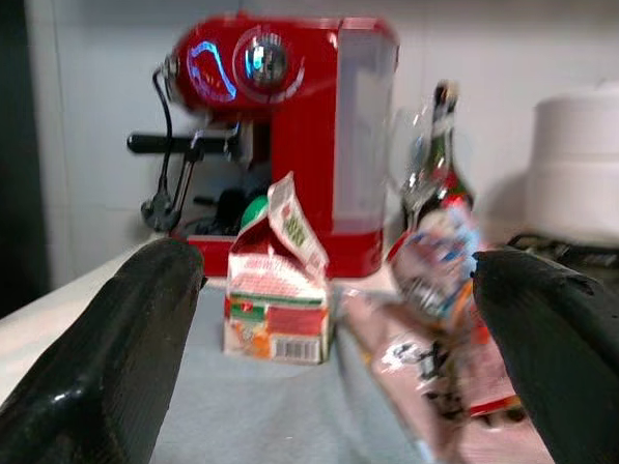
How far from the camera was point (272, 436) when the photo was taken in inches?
7.86

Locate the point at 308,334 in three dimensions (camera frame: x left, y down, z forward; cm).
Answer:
(0.1, 6.5, 27.2)

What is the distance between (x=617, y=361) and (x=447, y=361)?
0.194 metres

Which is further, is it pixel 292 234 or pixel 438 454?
pixel 292 234

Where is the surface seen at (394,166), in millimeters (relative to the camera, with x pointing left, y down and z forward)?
(-116, -90, 576)

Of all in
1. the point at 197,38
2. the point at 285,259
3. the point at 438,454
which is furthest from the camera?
the point at 197,38

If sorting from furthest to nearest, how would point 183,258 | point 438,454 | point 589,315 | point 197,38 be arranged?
1. point 197,38
2. point 438,454
3. point 183,258
4. point 589,315

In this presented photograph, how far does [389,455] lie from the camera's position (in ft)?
0.616

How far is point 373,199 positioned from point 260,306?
9.89 inches

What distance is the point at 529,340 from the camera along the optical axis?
8.0cm

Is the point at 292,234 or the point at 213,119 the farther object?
the point at 213,119

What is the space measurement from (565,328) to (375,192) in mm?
421

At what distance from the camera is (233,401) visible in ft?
0.743

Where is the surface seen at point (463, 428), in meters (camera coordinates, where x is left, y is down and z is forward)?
(-0.063, 0.081, 0.175)

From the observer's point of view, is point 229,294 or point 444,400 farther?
point 229,294

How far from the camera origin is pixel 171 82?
19.24 inches

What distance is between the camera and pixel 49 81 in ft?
2.123

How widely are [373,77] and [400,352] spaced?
12.67 inches

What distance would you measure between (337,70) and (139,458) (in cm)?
43.3

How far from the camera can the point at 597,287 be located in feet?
0.240

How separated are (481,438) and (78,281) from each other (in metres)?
0.413

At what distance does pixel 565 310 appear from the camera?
0.230 feet

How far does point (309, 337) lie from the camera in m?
0.272
